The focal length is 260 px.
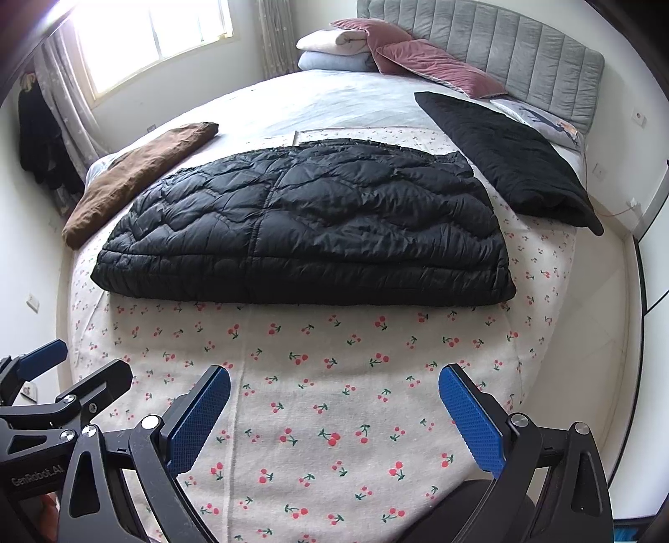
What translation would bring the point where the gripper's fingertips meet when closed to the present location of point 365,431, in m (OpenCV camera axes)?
(0.025, 0.083, 0.069)

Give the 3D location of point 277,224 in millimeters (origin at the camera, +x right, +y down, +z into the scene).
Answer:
(-60, -70, 255)

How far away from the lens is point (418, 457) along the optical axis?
0.179 meters

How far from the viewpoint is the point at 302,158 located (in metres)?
0.352

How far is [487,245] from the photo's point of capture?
24.9cm

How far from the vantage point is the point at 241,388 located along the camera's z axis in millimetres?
224

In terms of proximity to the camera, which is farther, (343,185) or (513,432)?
(343,185)

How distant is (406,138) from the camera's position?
1.667ft

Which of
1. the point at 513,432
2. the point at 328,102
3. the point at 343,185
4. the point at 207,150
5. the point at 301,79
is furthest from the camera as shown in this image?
the point at 301,79

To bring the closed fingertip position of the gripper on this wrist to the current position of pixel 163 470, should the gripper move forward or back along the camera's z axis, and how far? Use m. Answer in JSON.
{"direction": "back", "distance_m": 0.083}

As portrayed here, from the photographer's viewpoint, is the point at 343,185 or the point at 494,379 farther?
the point at 343,185

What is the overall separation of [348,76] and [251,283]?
142.1cm

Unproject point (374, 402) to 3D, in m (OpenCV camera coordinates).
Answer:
(0.035, 0.098, 0.213)

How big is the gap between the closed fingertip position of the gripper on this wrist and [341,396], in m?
0.106

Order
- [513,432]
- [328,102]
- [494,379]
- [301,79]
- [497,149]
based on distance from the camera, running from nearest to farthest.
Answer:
[513,432] < [494,379] < [497,149] < [328,102] < [301,79]

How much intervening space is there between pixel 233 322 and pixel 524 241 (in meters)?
0.426

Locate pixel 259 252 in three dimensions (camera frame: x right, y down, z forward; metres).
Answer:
(-0.075, -0.039, 0.246)

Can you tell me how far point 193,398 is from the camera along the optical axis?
0.278 feet

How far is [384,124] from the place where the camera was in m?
0.564

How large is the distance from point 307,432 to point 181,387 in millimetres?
140

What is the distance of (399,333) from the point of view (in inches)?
9.91

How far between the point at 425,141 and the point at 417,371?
1.702 feet

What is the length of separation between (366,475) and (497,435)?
0.155m

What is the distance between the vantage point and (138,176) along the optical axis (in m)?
0.483

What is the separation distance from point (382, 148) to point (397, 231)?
225mm

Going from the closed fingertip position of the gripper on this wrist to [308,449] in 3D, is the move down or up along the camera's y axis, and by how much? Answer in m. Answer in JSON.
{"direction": "down", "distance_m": 0.097}

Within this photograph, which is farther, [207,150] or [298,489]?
[207,150]
